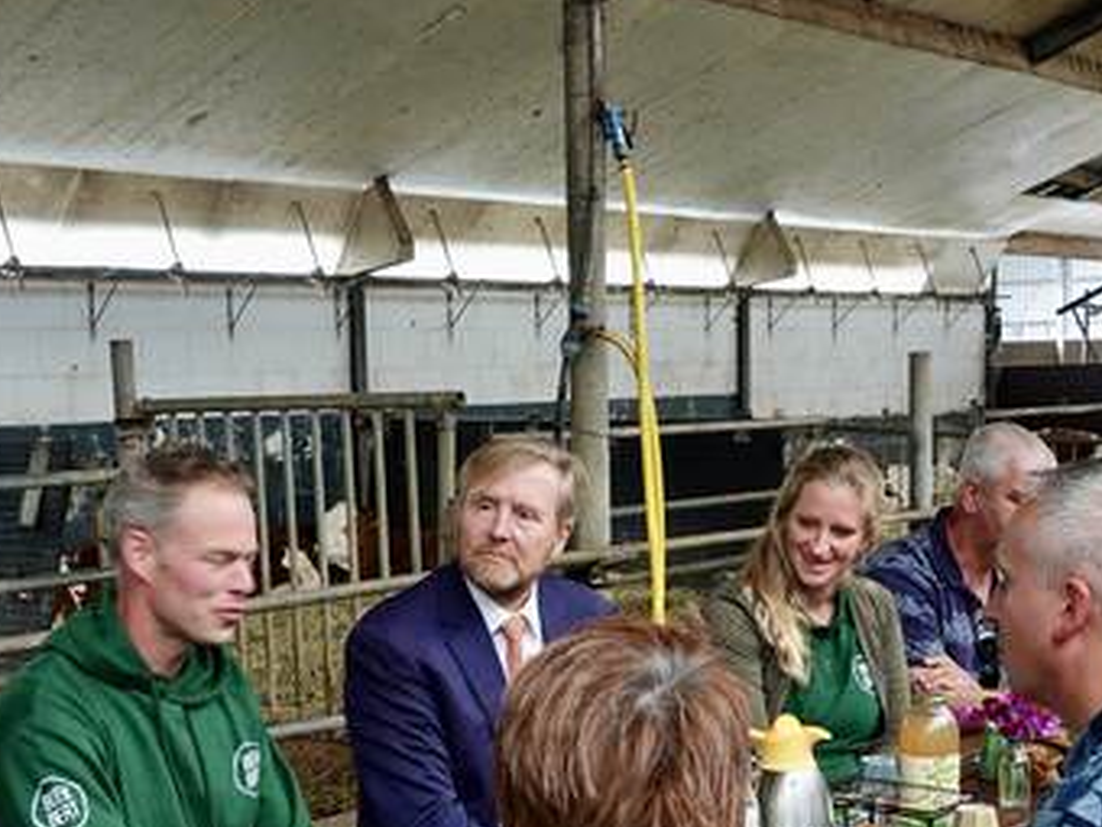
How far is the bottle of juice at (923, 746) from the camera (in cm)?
292.8
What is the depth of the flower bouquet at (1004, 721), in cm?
336.1
